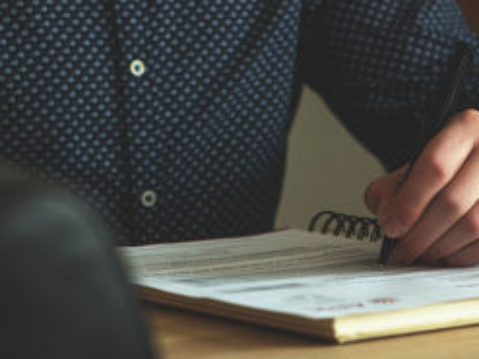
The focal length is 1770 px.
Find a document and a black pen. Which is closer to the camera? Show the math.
Document: pixel (350, 284), depth ~ 87.8 cm
Black pen: pixel (437, 117), depth ~ 101.0 cm
Compare the depths: 87.8 < 101.0
Closer to the camera: document
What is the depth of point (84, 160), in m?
1.22
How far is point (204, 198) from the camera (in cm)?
128.1
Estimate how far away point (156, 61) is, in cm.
123.7
